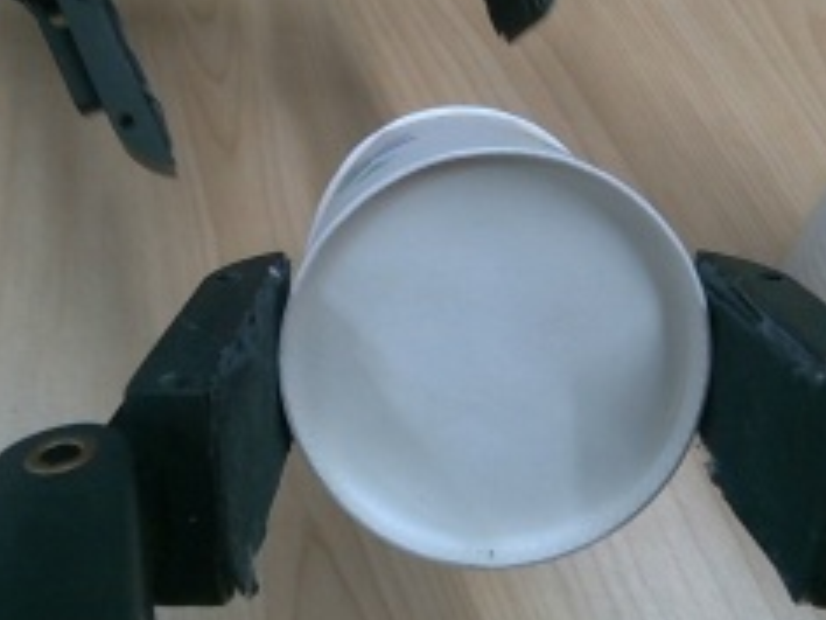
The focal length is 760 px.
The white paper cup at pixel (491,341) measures 49 mm across.
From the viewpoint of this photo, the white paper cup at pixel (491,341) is 88 mm away.
